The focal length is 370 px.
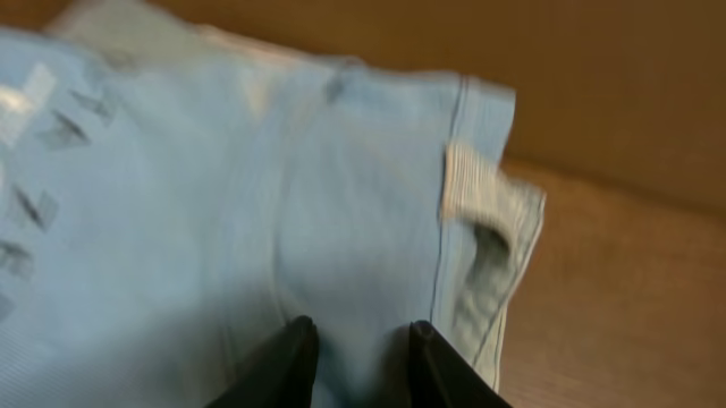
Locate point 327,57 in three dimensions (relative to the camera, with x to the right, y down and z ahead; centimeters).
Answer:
(-2.8, -10.9, 27.2)

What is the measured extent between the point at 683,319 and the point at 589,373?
0.077 metres

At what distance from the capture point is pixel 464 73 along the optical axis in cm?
24.8

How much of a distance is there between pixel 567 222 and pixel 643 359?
94 millimetres

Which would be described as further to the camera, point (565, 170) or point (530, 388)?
point (565, 170)

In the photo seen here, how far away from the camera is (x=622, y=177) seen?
26.6cm

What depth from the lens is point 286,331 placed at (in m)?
0.082

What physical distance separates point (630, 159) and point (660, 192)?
3.6 centimetres

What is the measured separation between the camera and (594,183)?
0.907ft

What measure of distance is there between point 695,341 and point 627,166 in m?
0.117

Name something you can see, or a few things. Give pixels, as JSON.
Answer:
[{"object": "collar label", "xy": [470, 186]}, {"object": "blue fabric", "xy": [228, 204]}]

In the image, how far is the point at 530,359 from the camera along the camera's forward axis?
0.208m

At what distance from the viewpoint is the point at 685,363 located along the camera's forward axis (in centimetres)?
21.0

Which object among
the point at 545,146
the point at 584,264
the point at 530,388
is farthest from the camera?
the point at 545,146

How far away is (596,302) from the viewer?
0.229m

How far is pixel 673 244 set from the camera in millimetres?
255

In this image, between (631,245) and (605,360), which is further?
(631,245)

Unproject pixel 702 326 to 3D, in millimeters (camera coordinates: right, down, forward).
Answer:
(206, 74, 222)
